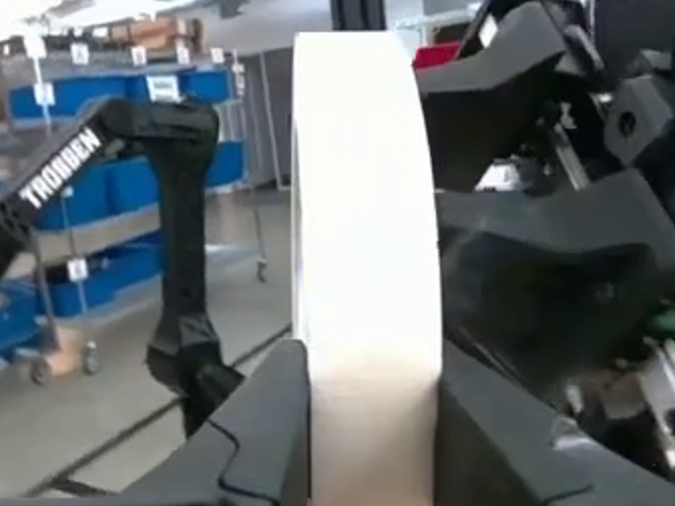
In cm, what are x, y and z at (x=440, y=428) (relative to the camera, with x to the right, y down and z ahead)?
(1.4, 2.4, 8.8)

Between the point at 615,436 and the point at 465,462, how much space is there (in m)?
0.108

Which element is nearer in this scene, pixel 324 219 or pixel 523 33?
pixel 324 219

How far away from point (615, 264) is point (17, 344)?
11.875 feet

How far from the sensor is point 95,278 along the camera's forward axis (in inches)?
148.33

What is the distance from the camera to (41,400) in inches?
122.33

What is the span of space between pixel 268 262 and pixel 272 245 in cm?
16.9

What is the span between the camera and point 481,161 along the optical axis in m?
0.197

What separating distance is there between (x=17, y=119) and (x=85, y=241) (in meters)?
0.749

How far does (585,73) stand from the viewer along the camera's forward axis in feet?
0.609

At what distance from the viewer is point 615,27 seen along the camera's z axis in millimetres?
3721

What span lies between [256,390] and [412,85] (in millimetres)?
55

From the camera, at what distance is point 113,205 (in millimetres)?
3757

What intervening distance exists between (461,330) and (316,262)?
3.12 inches

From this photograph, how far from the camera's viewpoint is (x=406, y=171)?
0.094m

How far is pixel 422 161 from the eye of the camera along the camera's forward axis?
95 millimetres

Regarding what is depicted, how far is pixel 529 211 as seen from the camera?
149 millimetres

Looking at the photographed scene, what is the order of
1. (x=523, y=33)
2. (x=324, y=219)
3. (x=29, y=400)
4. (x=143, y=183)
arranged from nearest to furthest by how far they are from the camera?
1. (x=324, y=219)
2. (x=523, y=33)
3. (x=29, y=400)
4. (x=143, y=183)

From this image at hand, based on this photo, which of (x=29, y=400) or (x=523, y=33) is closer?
(x=523, y=33)

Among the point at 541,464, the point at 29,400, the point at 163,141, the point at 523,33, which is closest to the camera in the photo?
the point at 541,464

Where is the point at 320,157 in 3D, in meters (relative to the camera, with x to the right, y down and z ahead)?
(-0.003, -0.014, 0.095)

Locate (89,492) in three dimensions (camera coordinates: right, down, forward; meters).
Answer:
(-0.897, 0.866, 2.280)
